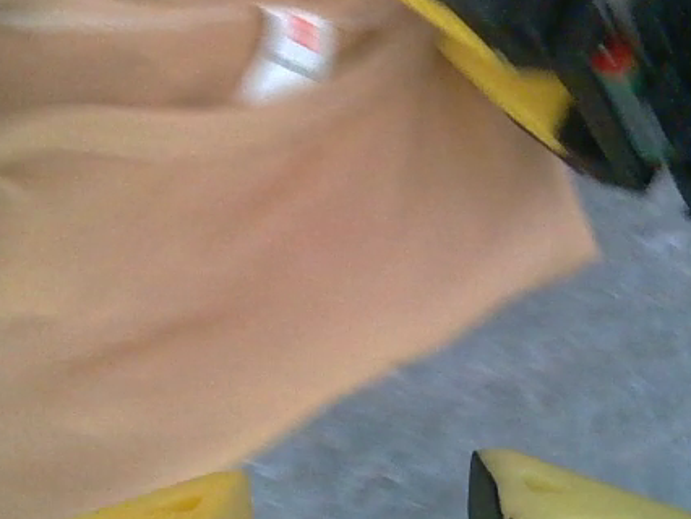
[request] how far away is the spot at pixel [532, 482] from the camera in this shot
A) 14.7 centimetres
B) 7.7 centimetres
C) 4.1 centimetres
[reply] B) 7.7 centimetres
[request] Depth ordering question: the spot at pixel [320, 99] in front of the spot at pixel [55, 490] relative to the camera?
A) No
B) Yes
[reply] A) No
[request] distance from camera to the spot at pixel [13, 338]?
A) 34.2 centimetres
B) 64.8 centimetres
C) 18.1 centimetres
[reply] C) 18.1 centimetres
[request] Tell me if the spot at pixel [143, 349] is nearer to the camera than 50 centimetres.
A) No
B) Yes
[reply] B) Yes
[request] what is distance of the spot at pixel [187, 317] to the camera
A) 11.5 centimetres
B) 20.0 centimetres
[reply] B) 20.0 centimetres
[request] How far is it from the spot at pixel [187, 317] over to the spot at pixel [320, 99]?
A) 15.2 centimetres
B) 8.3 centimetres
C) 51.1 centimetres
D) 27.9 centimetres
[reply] B) 8.3 centimetres
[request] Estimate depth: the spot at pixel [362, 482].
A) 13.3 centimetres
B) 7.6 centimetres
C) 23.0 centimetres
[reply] C) 23.0 centimetres
